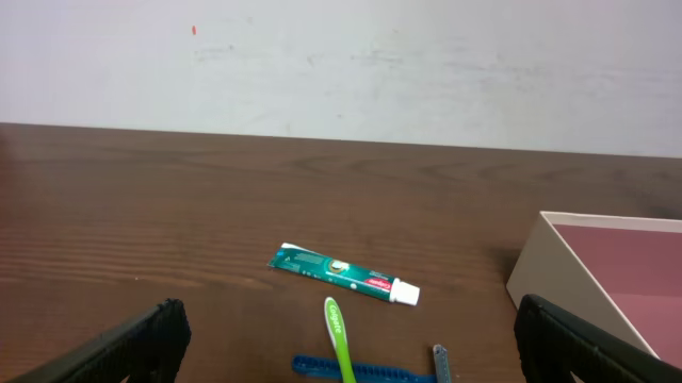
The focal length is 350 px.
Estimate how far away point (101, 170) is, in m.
0.468
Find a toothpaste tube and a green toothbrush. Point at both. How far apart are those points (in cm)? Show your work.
Toothpaste tube: pixel (296, 260), depth ≈ 33.4 cm
Green toothbrush: pixel (333, 312), depth ≈ 27.8 cm
Gap in the image plane ≈ 4.8 cm
Depth gap = 33.4 - 27.8 = 5.6 cm
Total distance = √(gap in the image plane² + depth gap²) = √(4.8² + 5.6²) = 7.4 cm
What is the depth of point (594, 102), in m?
0.597
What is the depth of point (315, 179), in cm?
49.2
